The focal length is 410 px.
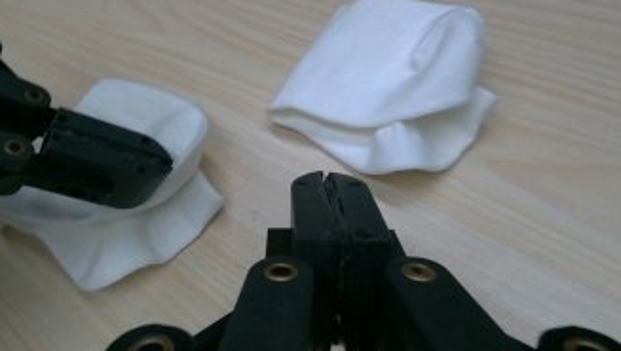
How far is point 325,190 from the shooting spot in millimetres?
92

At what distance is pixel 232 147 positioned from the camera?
192 mm

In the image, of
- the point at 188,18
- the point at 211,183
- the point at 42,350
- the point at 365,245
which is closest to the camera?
the point at 365,245

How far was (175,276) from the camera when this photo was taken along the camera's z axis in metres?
0.157

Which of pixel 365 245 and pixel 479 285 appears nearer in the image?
pixel 365 245

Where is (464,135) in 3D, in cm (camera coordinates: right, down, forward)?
(6.6, -1.7, 18.1)

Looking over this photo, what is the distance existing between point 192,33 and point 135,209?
133 millimetres

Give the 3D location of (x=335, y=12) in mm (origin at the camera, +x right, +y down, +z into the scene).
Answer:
(14, -96, 245)

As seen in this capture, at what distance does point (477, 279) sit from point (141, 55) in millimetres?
213

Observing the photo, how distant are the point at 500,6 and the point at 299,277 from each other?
225mm

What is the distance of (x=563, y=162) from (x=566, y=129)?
0.059ft

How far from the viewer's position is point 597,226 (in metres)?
0.154

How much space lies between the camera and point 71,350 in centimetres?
14.4

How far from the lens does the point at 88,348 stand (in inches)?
5.65

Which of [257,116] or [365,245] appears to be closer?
[365,245]

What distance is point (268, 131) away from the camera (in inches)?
7.70

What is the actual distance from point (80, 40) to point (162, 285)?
185 millimetres

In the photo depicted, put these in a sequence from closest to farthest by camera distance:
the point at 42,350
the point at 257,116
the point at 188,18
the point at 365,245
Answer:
the point at 365,245
the point at 42,350
the point at 257,116
the point at 188,18

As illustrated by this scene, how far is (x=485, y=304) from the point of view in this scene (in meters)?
0.141

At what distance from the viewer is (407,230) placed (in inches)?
6.28

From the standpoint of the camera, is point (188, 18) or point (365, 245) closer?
point (365, 245)

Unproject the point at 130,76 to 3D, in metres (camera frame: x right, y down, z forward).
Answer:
(-0.102, -0.056, 0.229)

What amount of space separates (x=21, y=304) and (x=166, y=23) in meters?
0.179
